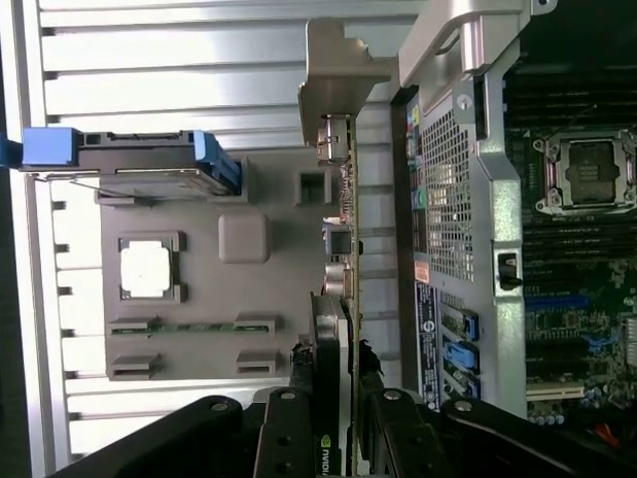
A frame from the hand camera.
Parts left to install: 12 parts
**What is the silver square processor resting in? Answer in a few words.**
A slot in the grey tray

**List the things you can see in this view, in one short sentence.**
I can see a graphics card in the gripper, a grey parts tray with a processor, a memory stick and a drive with blue ends, and an open computer case with a motherboard.

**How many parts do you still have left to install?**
There are 12 parts left to install.

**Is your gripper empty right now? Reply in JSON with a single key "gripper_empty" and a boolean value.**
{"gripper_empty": false}

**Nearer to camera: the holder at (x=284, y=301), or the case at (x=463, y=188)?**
The case.

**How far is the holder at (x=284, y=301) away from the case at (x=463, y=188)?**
7.8 inches.

